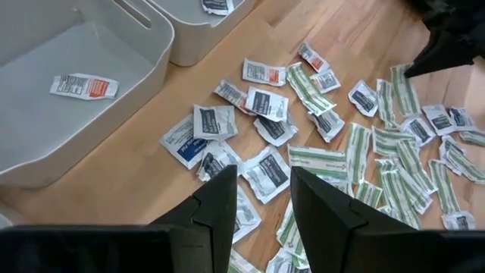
Depth reading at the packet at pixel (88,87) (inches)?
10.4

How wide is the white sachet at pixel (214,118) from the gripper's point of view (inches)?
2.0

Work out whether the narrow pale green-white strip sachet at pixel (315,101) or the white sachet at pixel (214,118) is the more distant one.
narrow pale green-white strip sachet

